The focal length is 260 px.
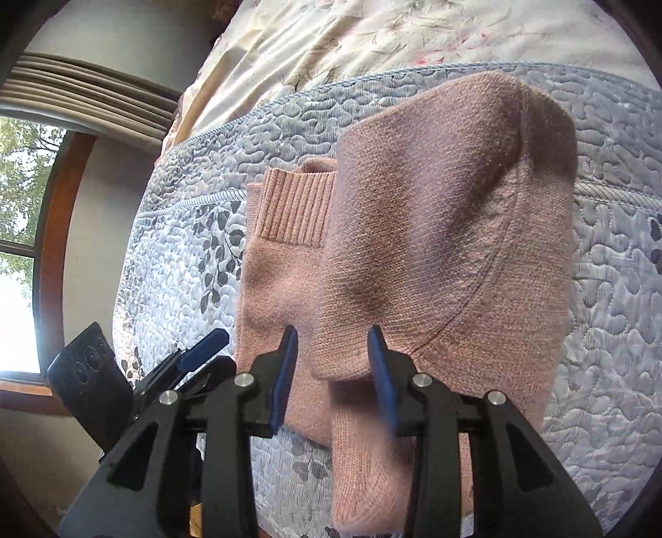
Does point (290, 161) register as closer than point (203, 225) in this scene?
Yes

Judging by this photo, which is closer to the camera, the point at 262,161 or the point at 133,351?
the point at 262,161

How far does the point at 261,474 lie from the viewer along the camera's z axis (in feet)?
0.787

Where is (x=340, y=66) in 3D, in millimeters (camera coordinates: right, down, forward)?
(12, -287, 271)

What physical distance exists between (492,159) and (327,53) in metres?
0.354

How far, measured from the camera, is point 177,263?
0.408 metres

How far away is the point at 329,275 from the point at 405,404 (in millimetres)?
92

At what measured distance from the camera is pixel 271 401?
7.1 cm

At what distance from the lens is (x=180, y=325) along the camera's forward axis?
0.367 metres

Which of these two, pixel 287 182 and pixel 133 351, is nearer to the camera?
pixel 287 182

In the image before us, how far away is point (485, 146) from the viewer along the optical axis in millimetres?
97

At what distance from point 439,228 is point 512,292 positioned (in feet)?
0.169

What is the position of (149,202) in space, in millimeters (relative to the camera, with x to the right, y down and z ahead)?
(-447, -170, 492)

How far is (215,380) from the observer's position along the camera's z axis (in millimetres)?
154

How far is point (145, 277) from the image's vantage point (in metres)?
0.489

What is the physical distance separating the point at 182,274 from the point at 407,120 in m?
0.414

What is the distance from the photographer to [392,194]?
13.2 cm
